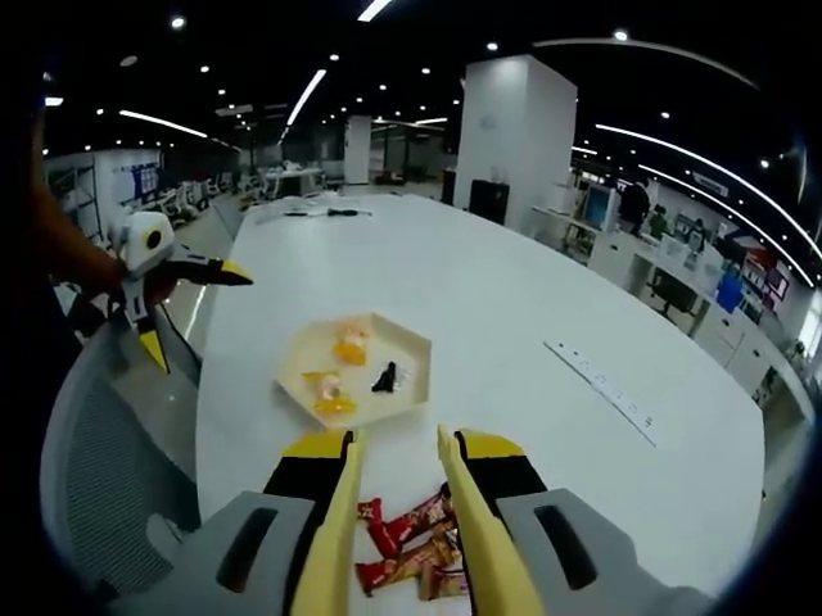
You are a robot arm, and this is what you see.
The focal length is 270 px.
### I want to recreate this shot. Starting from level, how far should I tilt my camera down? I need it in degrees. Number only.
32

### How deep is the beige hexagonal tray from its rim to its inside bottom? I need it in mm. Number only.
25

